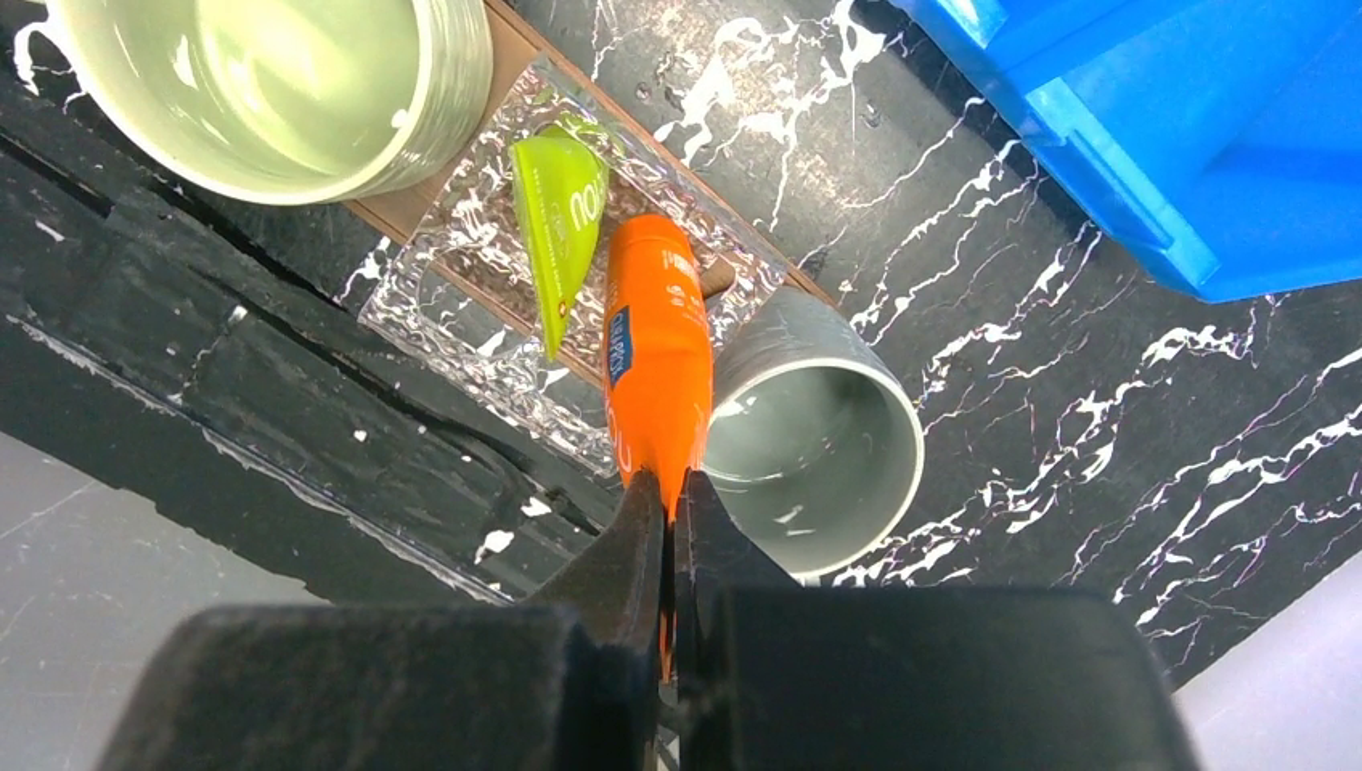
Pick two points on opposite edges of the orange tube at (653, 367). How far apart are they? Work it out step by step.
Real size: about 2.6 cm
Opposite edges: (603, 367), (712, 367)
Size in pixels = 712 - 603 = 109 px
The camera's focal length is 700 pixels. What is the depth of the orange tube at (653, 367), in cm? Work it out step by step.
Depth = focal length * real size / size in pixels = 700 * 2.6 / 109 = 16.7 cm
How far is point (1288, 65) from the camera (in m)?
0.327
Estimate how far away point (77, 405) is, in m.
0.319
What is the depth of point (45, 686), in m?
0.377
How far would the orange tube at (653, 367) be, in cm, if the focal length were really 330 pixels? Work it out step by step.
Depth = focal length * real size / size in pixels = 330 * 2.6 / 109 = 7.9 cm
